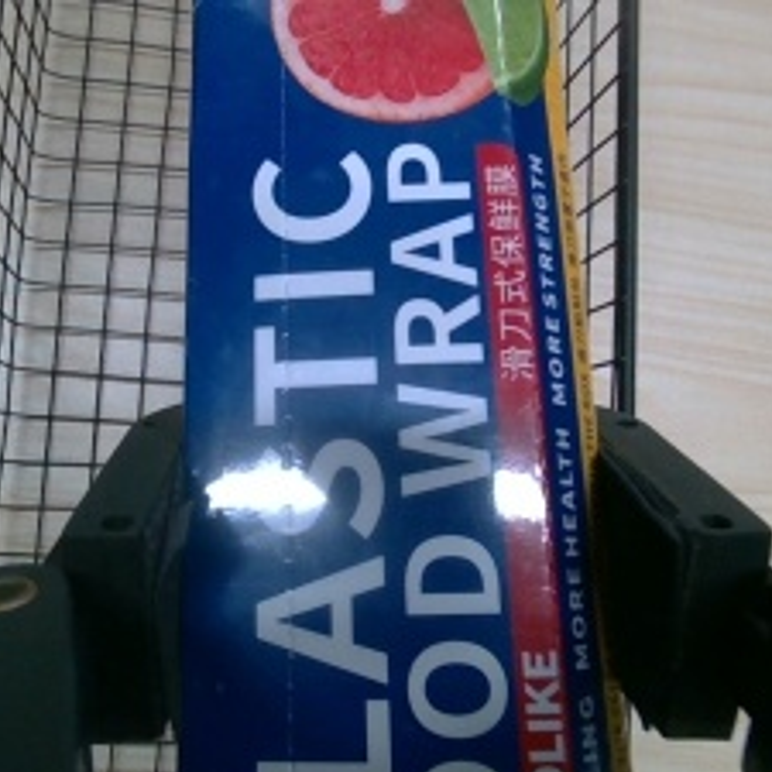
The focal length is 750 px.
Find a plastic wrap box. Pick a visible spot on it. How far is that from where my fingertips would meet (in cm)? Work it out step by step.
Where the fingertips would meet: pixel (376, 461), depth ≈ 11.4 cm
Plastic wrap box: pixel (375, 427), depth ≈ 8.2 cm
Forward = object depth − fingertip depth = 8.2 − 11.4 = -3.2 cm
Right of the fingertips ≈ -0.3 cm
Down from the fingertips ≈ -0.6 cm
Distance = √(forward² + right² + down²) = √((-3.2)² + (-0.3)² + (-0.6)²) = 3.3 cm
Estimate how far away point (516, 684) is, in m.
0.08
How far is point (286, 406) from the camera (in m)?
0.08
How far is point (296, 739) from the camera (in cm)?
7.6
